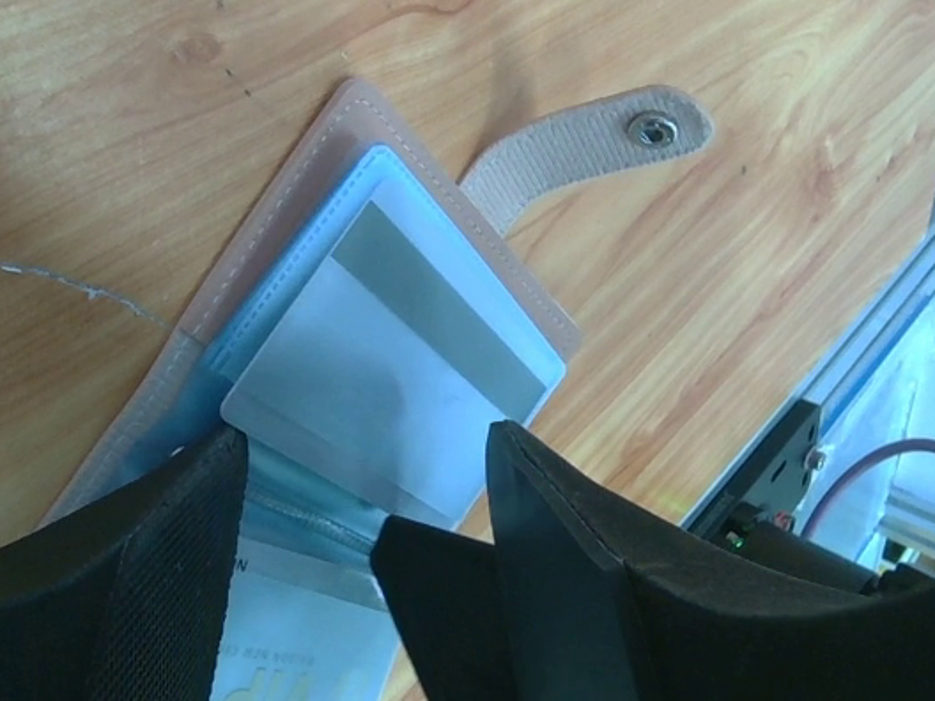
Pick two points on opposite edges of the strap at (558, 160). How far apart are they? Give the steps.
Real size ≈ 5.1 cm
Edges: (469, 198), (694, 103)
Apparent size = √((694 − 469)² + (198 − 103)²) = 244 px
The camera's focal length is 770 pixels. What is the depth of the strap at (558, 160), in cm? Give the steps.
Distance from the camera = focal length × real size / apparent size = 770 × 5.1 / 244 = 16.1 cm
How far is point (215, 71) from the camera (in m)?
0.13
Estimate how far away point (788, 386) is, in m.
0.37
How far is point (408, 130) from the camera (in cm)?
15.9
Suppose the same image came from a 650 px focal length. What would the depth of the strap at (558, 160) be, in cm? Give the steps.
Distance from the camera = focal length × real size / apparent size = 650 × 5.1 / 244 = 13.6 cm
